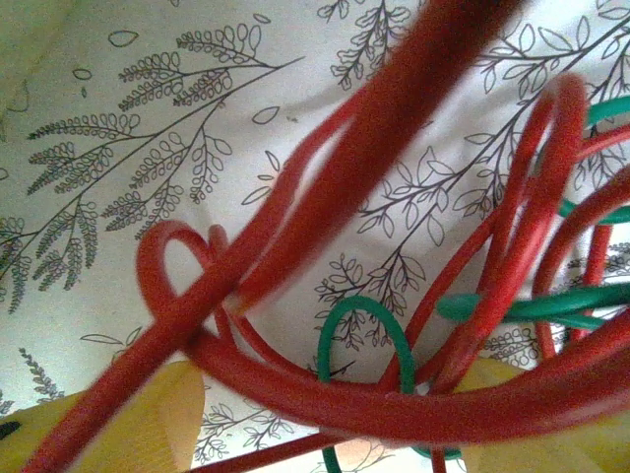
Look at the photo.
Check whether the distance from the camera to the spot at <286, 212> is below 4 cm. (Y/N) N
What's the z-distance of the spot at <197, 32> from the camera? Use cm. Just the number. 8.4
Need depth of the spot at <304, 323> from the camera. Use cm. Just the number. 9.6
Depth of the spot at <156, 32> from the viewer? Use cm. Just the number. 8.5
